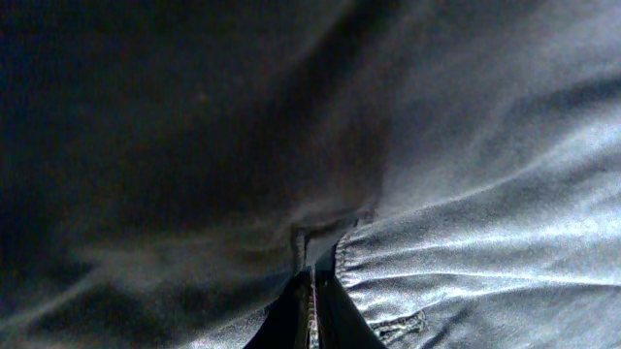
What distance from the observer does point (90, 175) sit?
0.263 feet

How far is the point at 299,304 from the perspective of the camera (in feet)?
0.24

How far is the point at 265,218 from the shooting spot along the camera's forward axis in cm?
9.3

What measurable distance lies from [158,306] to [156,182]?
4.7 cm

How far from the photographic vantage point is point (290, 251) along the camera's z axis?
3.94 inches

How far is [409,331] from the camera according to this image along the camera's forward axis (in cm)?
13.2

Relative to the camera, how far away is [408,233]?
106 mm

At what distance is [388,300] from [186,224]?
0.252ft

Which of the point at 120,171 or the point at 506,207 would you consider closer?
the point at 120,171

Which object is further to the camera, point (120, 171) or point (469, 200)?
point (469, 200)

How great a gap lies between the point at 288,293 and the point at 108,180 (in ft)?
0.18

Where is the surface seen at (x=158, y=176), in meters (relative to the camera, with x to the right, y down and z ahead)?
(-0.041, 0.001, 0.083)

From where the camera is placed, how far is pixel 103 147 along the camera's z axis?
0.08 m

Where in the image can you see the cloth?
(456,194)

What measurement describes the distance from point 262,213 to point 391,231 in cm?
4.4

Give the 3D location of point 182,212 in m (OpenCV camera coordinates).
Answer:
(-0.036, 0.011, 0.088)

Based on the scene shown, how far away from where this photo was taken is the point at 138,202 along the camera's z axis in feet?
0.28
